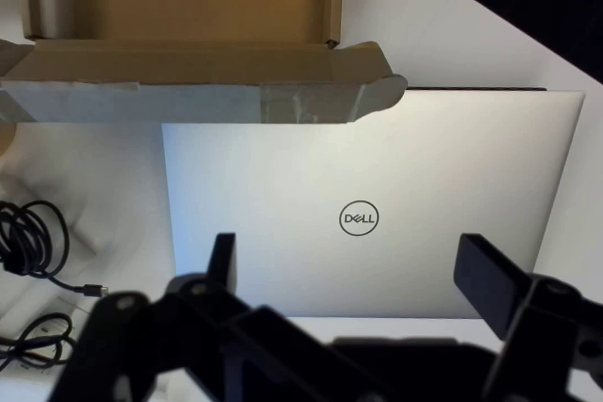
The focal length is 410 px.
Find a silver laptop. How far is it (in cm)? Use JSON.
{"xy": [372, 178], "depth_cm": 35.7}
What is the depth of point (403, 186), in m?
0.358
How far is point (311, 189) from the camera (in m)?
0.360
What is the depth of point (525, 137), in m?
0.344
